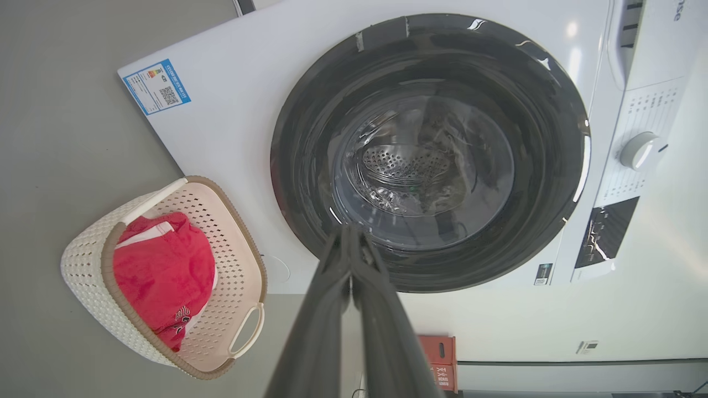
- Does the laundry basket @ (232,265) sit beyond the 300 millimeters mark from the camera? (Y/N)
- Y
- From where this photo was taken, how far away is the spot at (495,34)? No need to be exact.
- ~365 millimeters
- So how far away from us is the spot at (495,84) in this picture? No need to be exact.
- ~405 millimeters
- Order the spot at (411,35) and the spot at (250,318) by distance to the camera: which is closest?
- The spot at (411,35)
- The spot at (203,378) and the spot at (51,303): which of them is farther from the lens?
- The spot at (203,378)
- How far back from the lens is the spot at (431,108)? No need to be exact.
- ~452 millimeters
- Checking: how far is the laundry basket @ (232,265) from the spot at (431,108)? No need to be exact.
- ~529 millimeters
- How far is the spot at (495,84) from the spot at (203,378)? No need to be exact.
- ~693 millimeters
